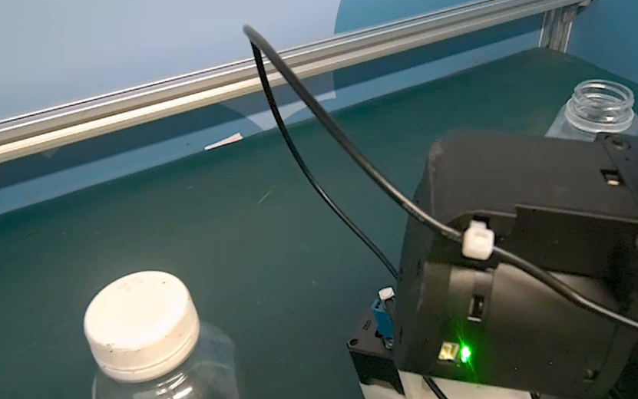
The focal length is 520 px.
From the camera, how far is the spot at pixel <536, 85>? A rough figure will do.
about 67 centimeters
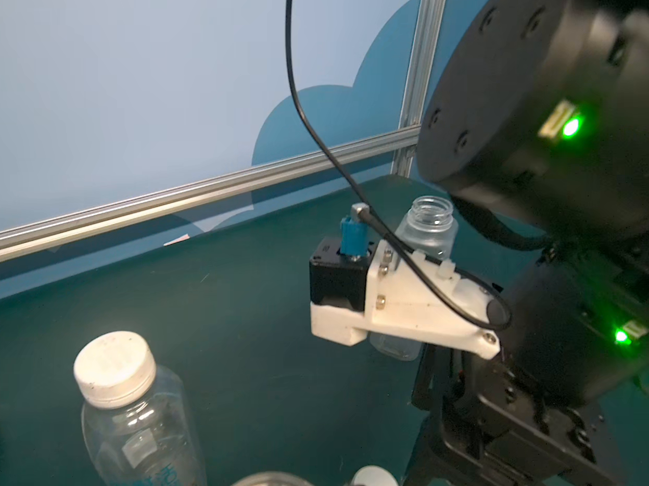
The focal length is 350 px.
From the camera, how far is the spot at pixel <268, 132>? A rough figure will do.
about 65 centimeters
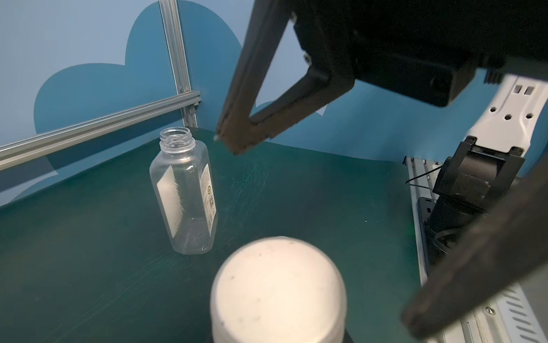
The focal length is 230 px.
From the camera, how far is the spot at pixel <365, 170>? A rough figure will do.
about 54 centimeters
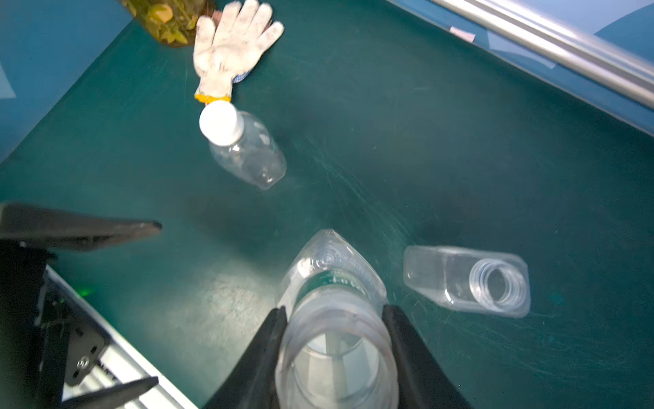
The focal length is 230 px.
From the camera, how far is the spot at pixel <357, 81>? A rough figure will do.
about 43 centimeters
